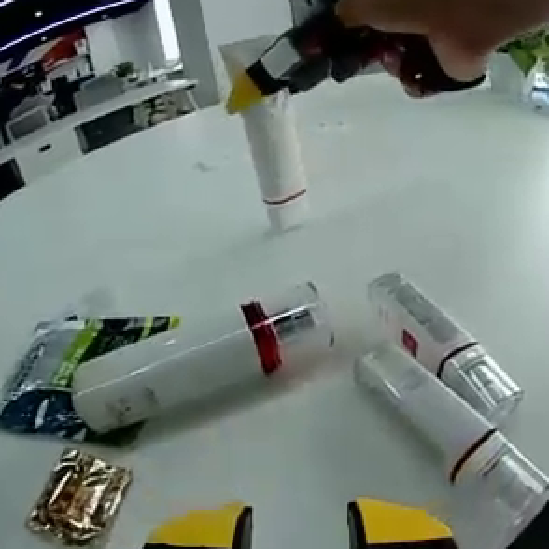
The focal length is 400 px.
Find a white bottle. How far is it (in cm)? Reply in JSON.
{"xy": [211, 355], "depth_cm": 22.6}
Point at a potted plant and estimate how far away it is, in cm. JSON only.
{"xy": [544, 47], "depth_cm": 66.9}
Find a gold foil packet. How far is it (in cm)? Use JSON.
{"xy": [79, 501], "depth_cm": 19.2}
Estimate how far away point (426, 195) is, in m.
0.40
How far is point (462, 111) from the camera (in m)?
0.69
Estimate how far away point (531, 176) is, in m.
0.42
